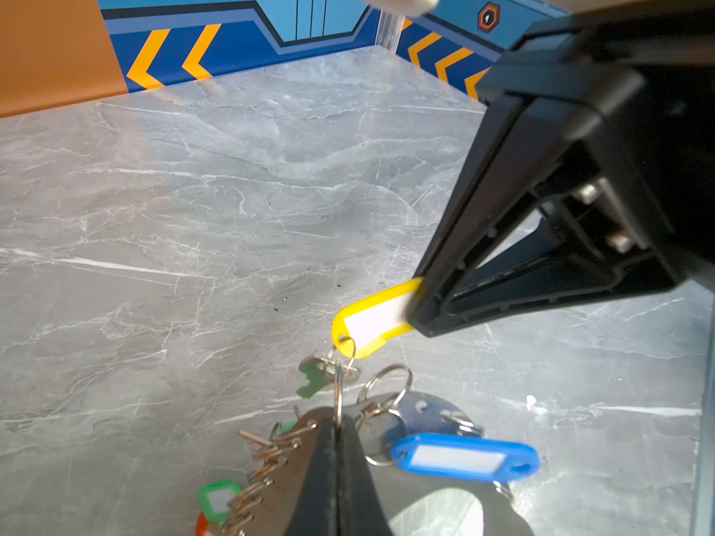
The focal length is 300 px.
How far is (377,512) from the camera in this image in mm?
61

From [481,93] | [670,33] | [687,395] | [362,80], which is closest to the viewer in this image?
[670,33]

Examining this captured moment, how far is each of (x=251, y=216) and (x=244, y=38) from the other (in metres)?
0.385

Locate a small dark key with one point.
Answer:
[311,378]

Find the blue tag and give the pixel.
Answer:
[463, 458]

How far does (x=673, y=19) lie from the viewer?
0.229 feet

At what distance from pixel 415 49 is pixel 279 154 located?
54.0 cm

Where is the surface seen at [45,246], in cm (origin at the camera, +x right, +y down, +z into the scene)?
(-27.4, -1.7, 24.5)

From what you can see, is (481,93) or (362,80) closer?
(481,93)

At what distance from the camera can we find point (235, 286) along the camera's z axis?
265 mm

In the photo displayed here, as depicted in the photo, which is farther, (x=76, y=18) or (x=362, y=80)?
(x=362, y=80)

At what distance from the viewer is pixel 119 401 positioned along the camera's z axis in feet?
0.645

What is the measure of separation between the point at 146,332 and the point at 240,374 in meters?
0.081

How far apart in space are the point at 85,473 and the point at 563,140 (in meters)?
0.275

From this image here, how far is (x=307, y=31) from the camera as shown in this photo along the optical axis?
0.588 meters

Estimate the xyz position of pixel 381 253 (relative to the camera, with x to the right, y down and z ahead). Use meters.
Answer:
(0.025, -0.015, 0.326)

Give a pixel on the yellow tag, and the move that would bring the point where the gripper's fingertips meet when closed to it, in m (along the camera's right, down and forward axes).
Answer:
[372,320], offset (0.013, -0.029, 0.031)

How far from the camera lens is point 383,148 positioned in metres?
0.446

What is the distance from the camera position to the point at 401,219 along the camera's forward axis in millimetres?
364

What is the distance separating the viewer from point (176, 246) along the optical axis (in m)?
0.274
